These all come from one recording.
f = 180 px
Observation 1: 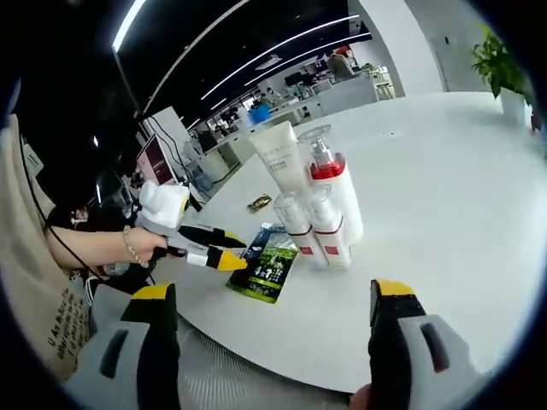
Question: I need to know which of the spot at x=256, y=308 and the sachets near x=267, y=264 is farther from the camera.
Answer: the sachets near x=267, y=264

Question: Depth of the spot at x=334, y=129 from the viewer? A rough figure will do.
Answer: about 27 in

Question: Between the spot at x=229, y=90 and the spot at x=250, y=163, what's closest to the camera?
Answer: the spot at x=250, y=163

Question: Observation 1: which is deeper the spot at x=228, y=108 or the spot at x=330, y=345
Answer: the spot at x=228, y=108

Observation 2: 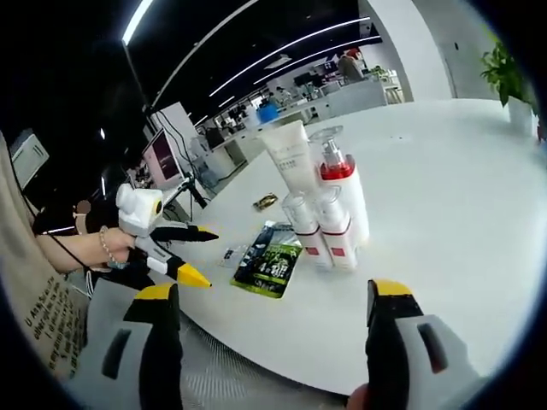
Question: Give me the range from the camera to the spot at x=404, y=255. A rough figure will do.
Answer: about 7 in

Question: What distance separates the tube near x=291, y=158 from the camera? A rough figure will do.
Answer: about 8 in

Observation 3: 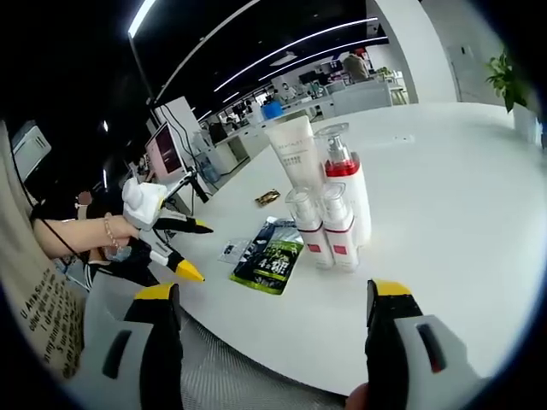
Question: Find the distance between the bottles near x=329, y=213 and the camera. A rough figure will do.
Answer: about 7 in

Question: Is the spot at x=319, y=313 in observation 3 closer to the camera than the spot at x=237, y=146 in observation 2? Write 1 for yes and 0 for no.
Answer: 1

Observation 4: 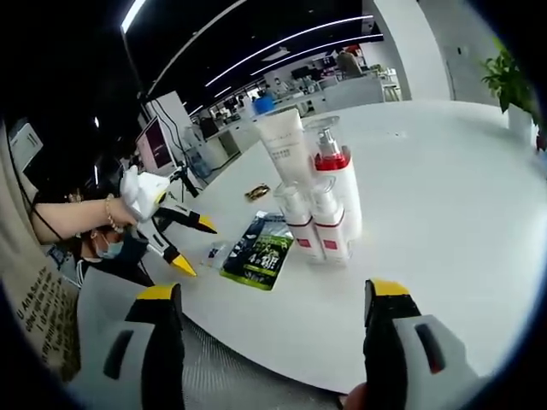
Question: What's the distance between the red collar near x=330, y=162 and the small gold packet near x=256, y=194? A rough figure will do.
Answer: about 12 in

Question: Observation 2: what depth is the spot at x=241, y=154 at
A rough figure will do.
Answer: about 136 in

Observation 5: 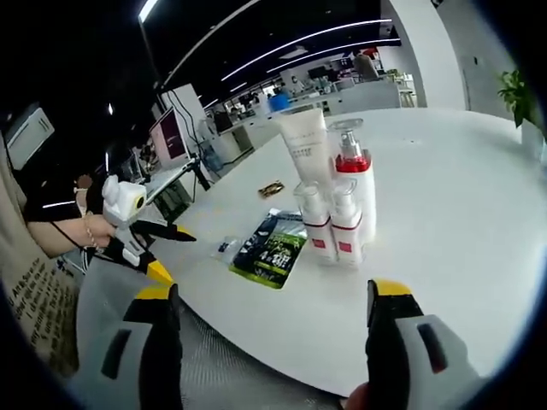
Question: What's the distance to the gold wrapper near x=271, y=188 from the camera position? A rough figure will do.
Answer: about 19 in

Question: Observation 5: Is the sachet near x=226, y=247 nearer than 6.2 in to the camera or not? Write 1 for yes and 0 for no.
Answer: 0

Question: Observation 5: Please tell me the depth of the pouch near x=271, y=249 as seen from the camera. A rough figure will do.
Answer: about 11 in

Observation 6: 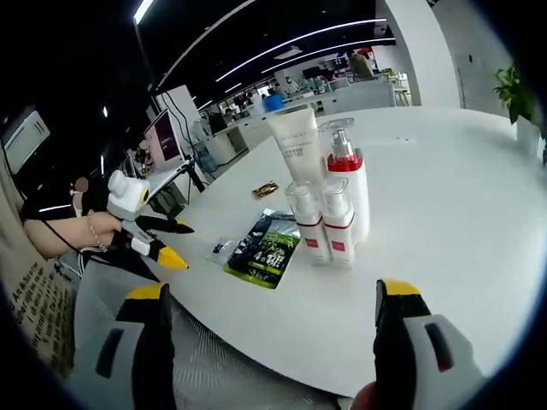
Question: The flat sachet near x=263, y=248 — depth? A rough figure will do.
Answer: about 12 in

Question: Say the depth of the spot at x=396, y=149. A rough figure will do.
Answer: about 15 in

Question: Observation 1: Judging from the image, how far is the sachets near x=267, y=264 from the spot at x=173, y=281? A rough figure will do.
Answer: about 11 in

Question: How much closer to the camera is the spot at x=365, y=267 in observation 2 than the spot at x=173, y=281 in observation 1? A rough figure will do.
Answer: 7 in

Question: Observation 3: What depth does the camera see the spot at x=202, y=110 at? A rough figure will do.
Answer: about 175 in

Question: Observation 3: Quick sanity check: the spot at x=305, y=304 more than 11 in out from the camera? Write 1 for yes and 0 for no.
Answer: 0

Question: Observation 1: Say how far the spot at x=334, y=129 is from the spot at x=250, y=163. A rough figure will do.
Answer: about 17 in

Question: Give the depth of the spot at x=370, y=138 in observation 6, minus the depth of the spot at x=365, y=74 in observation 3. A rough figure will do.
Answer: -82 in

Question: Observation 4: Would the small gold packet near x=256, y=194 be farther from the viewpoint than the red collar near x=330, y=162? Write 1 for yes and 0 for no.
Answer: 1

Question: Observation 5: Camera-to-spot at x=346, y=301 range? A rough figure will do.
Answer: about 7 in

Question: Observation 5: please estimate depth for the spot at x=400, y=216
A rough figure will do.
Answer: about 9 in

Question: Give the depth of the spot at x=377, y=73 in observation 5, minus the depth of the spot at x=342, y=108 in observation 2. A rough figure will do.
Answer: 57 in

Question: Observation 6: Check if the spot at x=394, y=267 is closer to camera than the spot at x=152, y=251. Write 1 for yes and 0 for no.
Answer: 1

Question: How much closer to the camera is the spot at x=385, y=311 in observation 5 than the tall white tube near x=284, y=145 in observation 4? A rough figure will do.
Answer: 5 in

